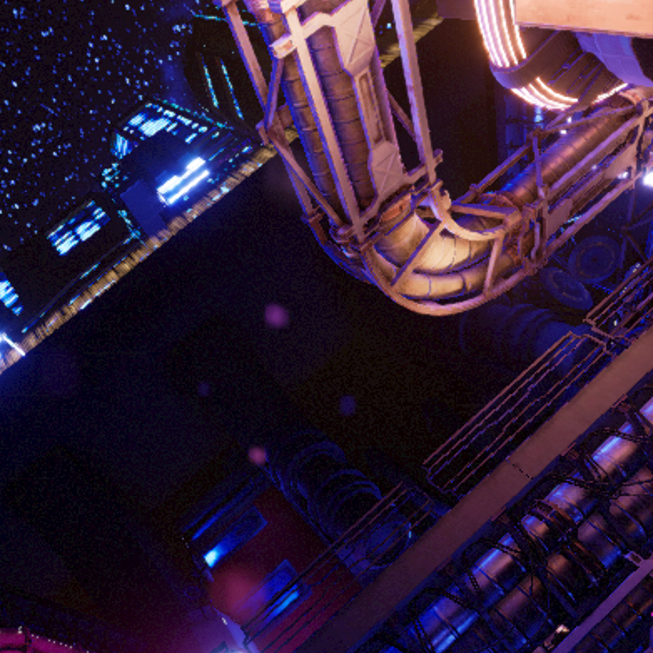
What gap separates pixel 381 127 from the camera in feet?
37.8

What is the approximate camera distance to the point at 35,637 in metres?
29.1

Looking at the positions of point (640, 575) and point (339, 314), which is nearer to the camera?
point (640, 575)

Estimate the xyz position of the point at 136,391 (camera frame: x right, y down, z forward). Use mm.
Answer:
(-23906, 8233, 63789)

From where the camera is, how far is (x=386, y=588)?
409 inches

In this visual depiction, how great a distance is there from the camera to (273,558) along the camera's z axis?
59043 mm

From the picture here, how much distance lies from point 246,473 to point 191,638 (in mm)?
24390

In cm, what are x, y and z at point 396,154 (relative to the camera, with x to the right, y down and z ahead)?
(137, -349, 1200)

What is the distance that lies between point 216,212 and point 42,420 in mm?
34087

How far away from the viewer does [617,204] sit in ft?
198

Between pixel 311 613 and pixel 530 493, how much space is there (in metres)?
50.6

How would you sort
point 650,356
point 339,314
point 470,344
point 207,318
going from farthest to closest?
point 339,314 > point 207,318 > point 470,344 > point 650,356

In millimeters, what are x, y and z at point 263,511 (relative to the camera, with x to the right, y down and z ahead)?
(-8030, 23142, 63421)

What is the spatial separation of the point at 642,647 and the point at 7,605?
34698mm

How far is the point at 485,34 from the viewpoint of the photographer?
11.0 m

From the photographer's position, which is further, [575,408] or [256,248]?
[256,248]

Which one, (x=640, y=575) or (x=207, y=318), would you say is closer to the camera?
(x=640, y=575)

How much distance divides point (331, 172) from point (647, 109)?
1115 cm

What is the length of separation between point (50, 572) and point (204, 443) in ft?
92.5

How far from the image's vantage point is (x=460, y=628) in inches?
420

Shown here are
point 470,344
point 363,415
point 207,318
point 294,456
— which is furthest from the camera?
point 363,415

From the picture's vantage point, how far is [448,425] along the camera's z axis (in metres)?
63.9

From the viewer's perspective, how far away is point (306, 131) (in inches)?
433
